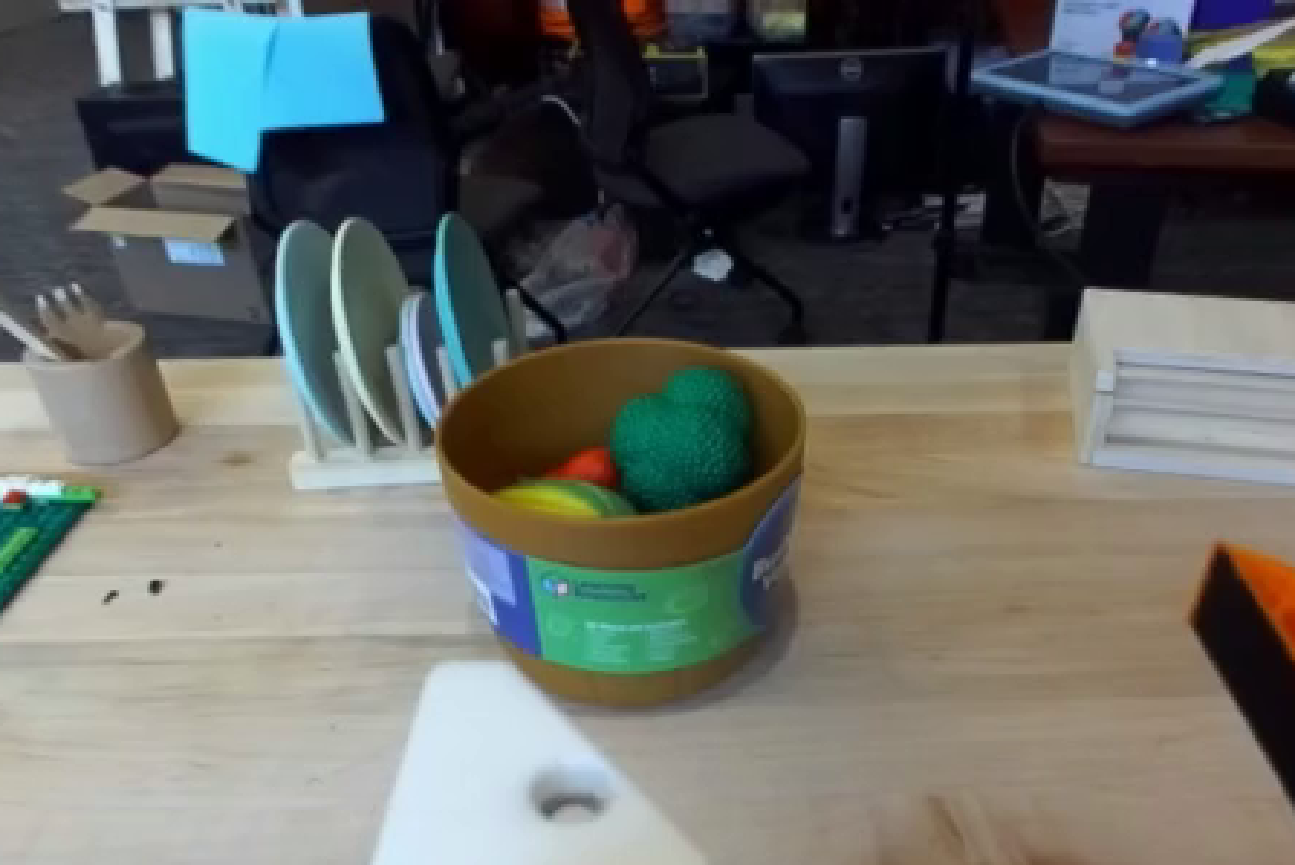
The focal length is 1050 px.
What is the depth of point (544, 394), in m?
0.446
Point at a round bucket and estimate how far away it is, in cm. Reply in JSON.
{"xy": [634, 603], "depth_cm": 36.3}
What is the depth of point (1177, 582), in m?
0.467
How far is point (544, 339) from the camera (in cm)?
258.7
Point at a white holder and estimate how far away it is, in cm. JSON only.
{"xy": [368, 464], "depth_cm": 53.7}
